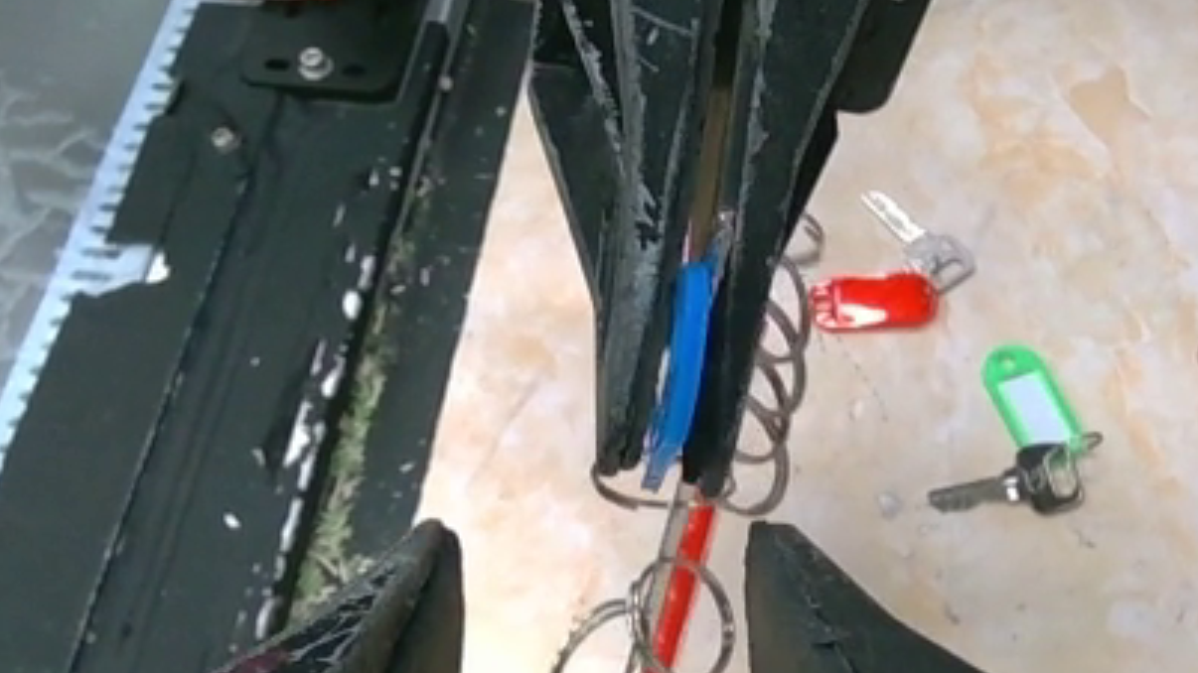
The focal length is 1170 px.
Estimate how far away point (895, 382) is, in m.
0.426
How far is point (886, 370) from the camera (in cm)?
42.8
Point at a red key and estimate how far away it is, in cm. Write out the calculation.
Pixel: (850, 305)
Opposite edges: (811, 304), (936, 299)
Size in the image = √((936 − 811)² + (304 − 299)²) = 125 px
Actual size ≈ 4.6 cm
Distance = focal length × actual size ÷ size in the image = 1170 × 4.6 ÷ 125 = 43.1 cm
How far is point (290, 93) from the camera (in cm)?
49.8
